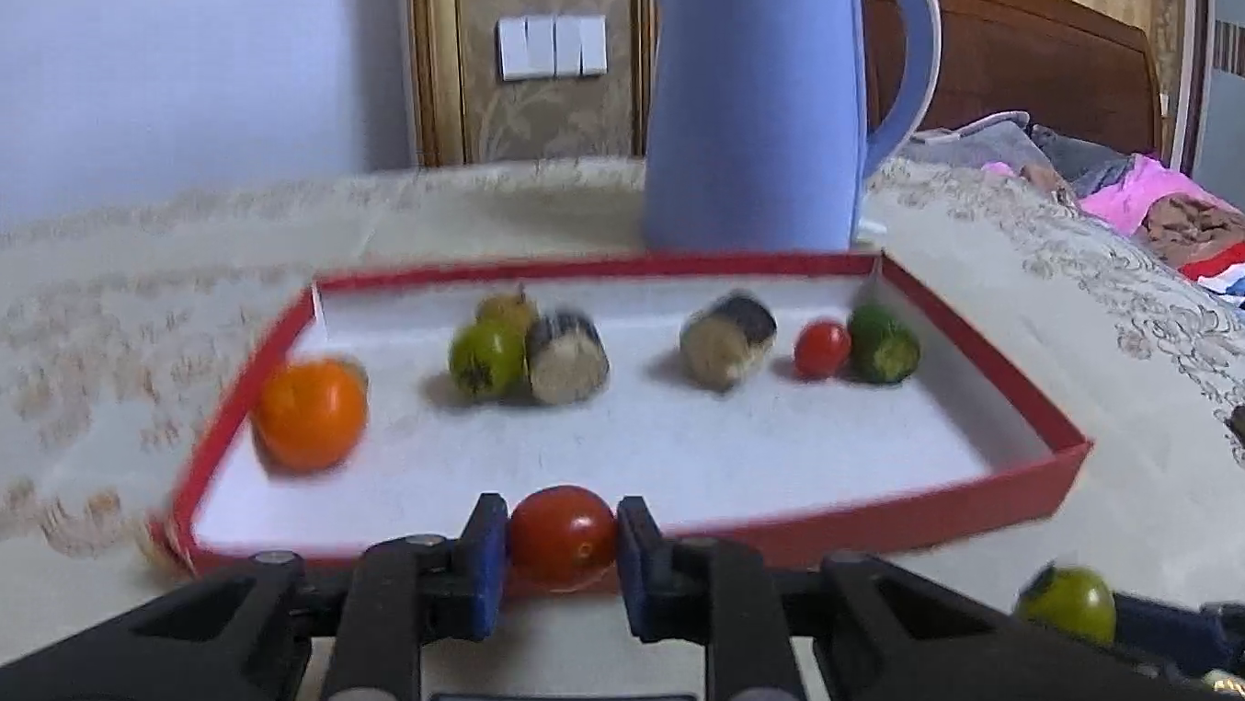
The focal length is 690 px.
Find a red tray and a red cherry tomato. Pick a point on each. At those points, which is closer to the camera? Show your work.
Red tray: pixel (909, 508), depth ≈ 19.1 cm
Red cherry tomato: pixel (562, 537), depth ≈ 13.5 cm
Depths: 13.5 < 19.1
Answer: red cherry tomato
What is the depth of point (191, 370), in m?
0.33
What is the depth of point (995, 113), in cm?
128.3
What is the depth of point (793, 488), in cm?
24.0
